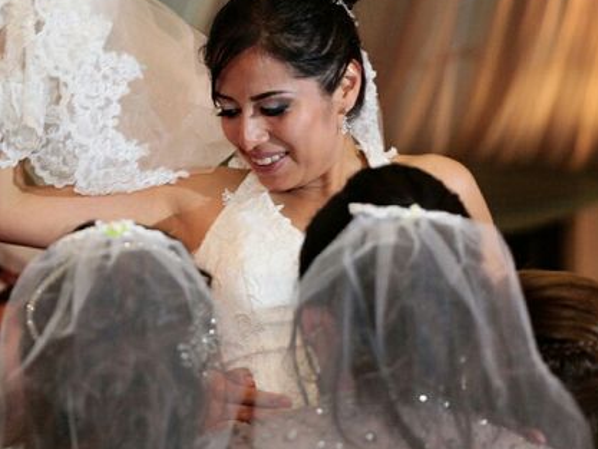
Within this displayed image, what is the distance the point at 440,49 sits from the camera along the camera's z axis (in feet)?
19.5

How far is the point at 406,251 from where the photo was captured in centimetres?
176

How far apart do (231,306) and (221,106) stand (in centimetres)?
33

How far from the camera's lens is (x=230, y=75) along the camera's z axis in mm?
2491

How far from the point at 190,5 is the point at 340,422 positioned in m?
3.69

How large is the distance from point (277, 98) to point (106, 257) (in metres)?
0.80

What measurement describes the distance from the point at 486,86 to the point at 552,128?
589 mm

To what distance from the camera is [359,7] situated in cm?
570

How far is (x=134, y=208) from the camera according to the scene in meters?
2.64

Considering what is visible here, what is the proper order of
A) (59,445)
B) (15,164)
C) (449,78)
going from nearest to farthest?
1. (59,445)
2. (15,164)
3. (449,78)

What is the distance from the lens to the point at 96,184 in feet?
8.76

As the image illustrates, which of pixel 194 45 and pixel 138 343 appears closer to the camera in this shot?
pixel 138 343

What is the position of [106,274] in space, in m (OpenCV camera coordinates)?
(-0.22, 0.06, 1.73)

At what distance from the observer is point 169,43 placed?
9.40 feet

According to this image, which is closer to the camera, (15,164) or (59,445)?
(59,445)

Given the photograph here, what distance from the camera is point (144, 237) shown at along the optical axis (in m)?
1.79

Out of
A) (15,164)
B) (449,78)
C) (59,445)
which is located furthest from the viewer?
(449,78)

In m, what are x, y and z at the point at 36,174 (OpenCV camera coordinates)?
(-0.46, -0.09, 2.68)

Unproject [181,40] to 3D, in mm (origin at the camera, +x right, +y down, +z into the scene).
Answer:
(-221, -345, 2885)

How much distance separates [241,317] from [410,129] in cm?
380

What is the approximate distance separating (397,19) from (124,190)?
3.22 m

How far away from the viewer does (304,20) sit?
8.34 ft
